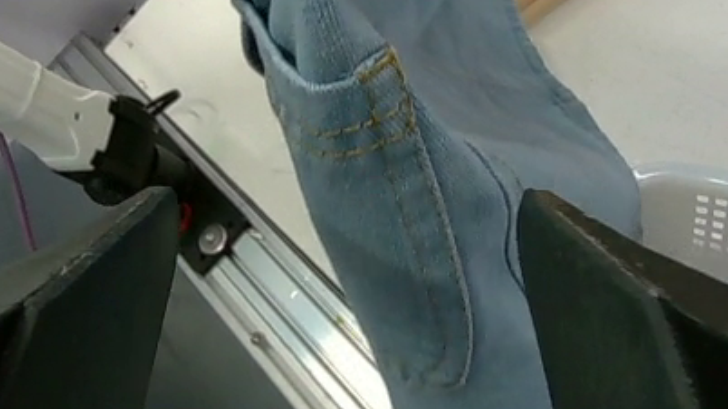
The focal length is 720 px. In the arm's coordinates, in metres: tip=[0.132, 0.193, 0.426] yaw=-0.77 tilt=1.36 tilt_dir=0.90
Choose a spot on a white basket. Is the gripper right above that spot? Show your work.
White basket: at (727, 225)
Spot straight below the gripper: (606, 375)
Offset right in the picture ~ 0.092 m
Offset up in the picture ~ 0.076 m
Picture right, in the arm's axes = (cos(yaw), sin(yaw)) = (cos(-0.77), sin(-0.77)) = (0.718, -0.696)
Picture up, in the arm's axes = (-sin(yaw), cos(yaw)) = (0.696, 0.718)
Move = offset right * picture right + offset up * picture up = 0.092 * (0.718, -0.696) + 0.076 * (0.696, 0.718) = (0.119, -0.009) m
New position = tip + move = (0.132, 0.193) + (0.119, -0.009) = (0.251, 0.184) m
Distance to move = sqrt(0.119**2 + (-0.009)**2) = 0.119 m
Lined up (within 0.02 m)? 0.119 >= 0.02, so no
